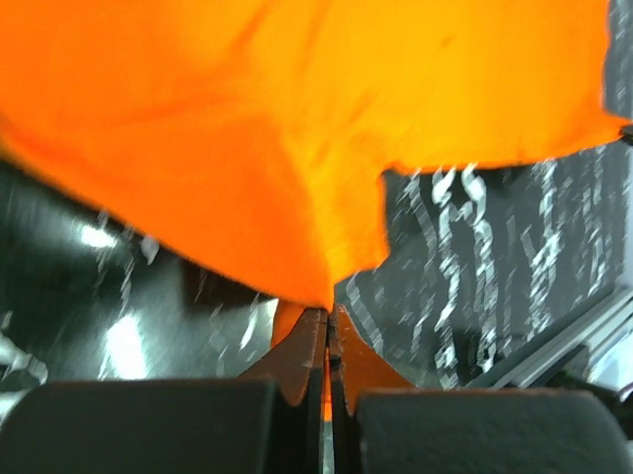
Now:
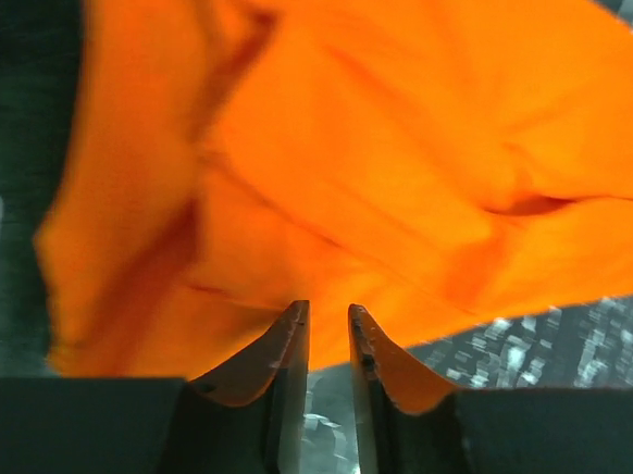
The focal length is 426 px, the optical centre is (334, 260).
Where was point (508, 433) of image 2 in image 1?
on the gripper
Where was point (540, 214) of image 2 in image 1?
out of view
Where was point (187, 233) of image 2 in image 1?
out of view
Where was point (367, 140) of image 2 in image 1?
out of view
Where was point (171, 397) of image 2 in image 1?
on the gripper
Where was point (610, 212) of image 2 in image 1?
out of view
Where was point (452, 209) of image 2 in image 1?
out of view
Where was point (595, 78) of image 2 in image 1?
out of view
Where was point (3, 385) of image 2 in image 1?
on the gripper
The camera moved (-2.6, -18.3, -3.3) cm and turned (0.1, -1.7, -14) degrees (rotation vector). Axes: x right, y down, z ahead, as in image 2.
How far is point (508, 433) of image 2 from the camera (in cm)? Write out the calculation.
Match in image 1: it moves with the camera, so can't triangulate
Depth ~ 3.1 cm
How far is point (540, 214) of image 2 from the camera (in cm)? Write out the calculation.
Match in image 1: out of view, so can't triangulate
Depth ~ 27.9 cm
